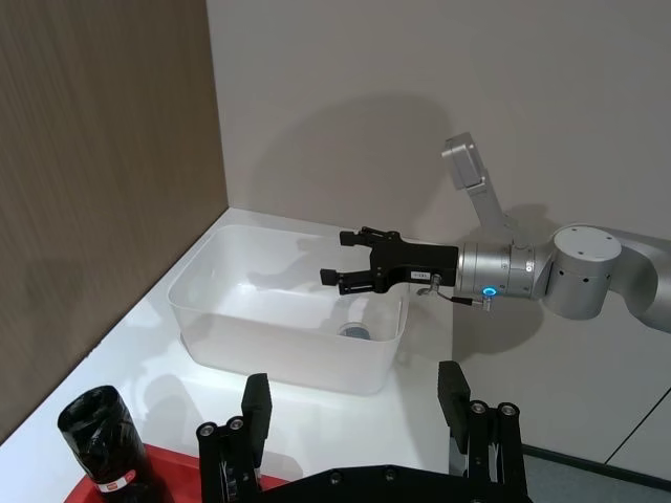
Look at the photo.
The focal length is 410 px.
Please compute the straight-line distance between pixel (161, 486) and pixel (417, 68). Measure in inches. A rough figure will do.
I'd say 26 inches.
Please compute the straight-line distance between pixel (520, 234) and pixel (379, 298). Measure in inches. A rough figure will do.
I'd say 12 inches.
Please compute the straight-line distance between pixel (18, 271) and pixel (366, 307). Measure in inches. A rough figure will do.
I'd say 18 inches.
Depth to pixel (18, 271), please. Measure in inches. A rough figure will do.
Close to 18 inches.
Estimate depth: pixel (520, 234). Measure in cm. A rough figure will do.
Close to 42 centimeters.
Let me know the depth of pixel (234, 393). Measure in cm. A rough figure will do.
I'd estimate 54 centimeters.
